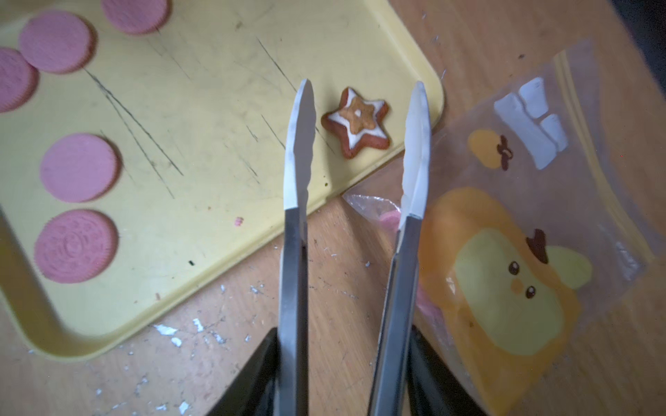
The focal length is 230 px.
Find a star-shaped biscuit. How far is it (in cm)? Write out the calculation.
Location: (359, 122)
Edge pixels: (341, 95), (379, 149)
Size in pixels = sqrt((379 - 341)**2 + (149 - 95)**2) = 66 px
Actual size ~ 4.8 cm
Depth = focal length * actual size / size in pixels = 230 * 4.8 / 66 = 16.7 cm
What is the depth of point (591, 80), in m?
0.213
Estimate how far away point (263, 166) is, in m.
0.169
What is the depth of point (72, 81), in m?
0.161
